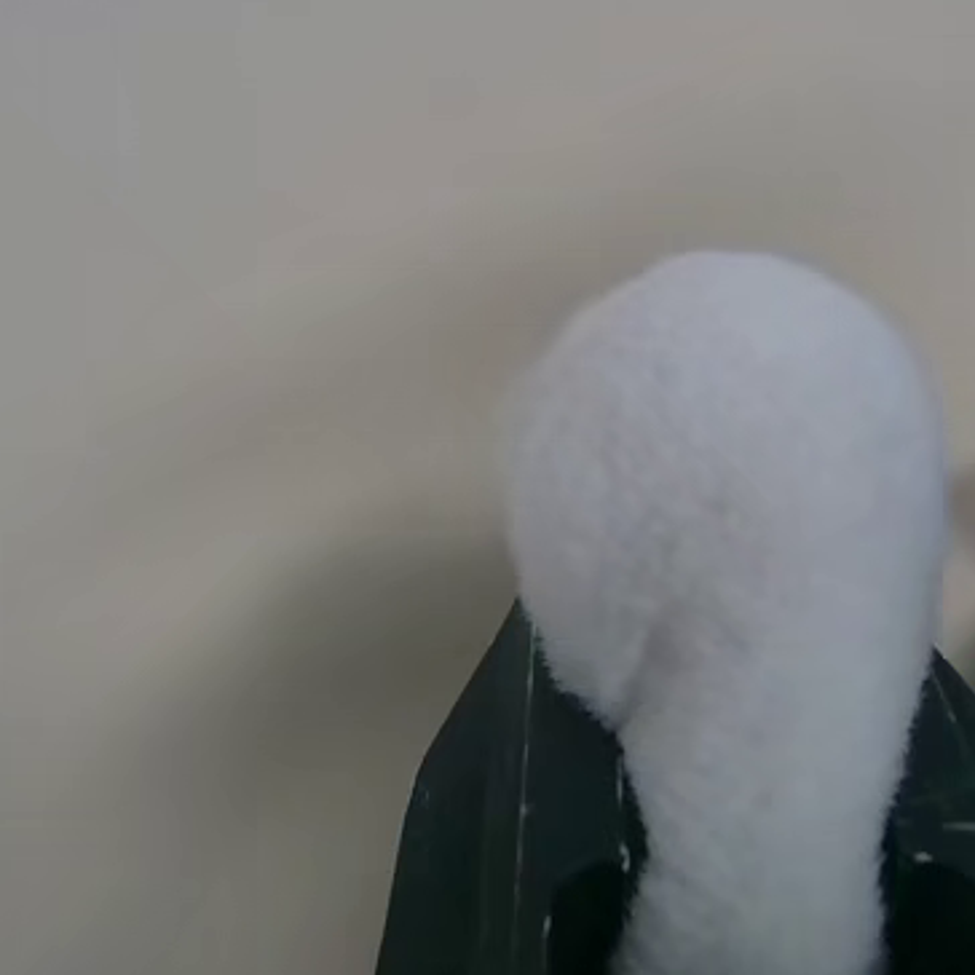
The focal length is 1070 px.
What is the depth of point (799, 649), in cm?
6.2
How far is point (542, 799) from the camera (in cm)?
6.1
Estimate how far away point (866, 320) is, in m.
0.072
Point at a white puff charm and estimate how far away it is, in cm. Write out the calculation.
Position in the image: (727, 520)
Opposite edges: (550, 664), (925, 664)
Apparent span = 925 − 550 = 375 px
Actual span ≈ 2.4 cm
Distance from the camera = focal length × actual span ÷ apparent span = 1070 × 2.4 ÷ 375 = 6.8 cm
